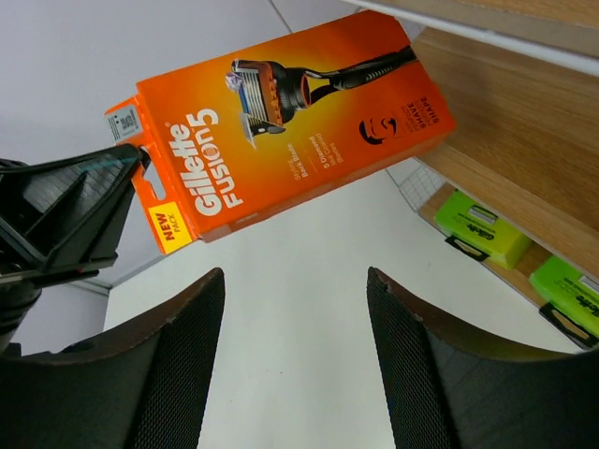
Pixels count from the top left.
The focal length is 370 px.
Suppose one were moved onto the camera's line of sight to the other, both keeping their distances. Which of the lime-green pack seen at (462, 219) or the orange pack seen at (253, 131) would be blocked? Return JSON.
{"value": "the lime-green pack"}

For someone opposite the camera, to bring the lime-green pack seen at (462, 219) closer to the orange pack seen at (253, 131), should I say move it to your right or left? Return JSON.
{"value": "right"}

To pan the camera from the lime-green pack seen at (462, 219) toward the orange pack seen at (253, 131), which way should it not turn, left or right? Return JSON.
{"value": "right"}

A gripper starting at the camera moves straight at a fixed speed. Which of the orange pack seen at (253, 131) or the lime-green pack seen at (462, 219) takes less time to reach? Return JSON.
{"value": "the orange pack"}

